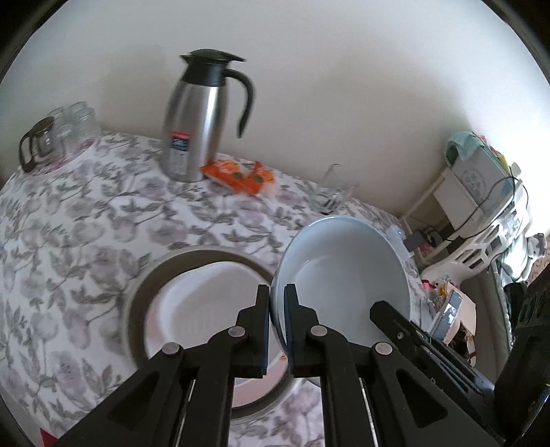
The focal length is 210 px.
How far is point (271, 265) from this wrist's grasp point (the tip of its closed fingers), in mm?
245

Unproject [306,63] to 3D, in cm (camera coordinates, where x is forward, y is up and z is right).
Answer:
(35.9, 39.7, 7.3)

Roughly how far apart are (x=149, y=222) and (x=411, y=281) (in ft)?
2.171

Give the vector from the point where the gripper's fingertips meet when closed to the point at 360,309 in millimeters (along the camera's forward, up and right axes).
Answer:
(24, -25, 70)

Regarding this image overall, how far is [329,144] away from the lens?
1.740ft

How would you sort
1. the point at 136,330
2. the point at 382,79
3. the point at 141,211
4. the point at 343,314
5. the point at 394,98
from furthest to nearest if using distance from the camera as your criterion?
the point at 394,98 > the point at 382,79 > the point at 141,211 > the point at 136,330 > the point at 343,314

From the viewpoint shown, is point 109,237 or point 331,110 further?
point 331,110

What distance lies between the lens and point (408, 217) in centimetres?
69.7

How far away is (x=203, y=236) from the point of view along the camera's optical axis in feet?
1.168

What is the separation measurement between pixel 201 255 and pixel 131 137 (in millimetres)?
450

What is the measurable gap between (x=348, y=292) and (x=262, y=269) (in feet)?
0.511

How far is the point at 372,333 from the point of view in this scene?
14.3 cm

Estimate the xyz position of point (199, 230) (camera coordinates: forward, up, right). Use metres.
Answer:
(0.361, 0.011, -0.133)

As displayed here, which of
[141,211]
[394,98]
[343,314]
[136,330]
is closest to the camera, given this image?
[343,314]

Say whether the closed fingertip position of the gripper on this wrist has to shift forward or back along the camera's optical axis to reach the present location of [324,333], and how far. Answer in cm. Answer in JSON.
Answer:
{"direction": "back", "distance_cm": 5.4}

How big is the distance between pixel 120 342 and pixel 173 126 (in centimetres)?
36.4

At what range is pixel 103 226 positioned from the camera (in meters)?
0.282

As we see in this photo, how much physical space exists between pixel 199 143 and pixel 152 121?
251mm

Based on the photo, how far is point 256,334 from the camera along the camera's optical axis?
80mm

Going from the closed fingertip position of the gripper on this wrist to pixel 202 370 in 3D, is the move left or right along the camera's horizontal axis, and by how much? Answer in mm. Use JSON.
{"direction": "left", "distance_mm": 23}

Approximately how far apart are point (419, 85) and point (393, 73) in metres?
0.093

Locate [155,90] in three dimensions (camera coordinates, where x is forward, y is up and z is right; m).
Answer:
(0.379, 0.371, -0.302)

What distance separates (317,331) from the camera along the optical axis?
0.254 ft

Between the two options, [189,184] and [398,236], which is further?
[398,236]

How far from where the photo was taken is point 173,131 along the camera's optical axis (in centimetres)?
32.3

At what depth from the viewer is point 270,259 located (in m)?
0.382
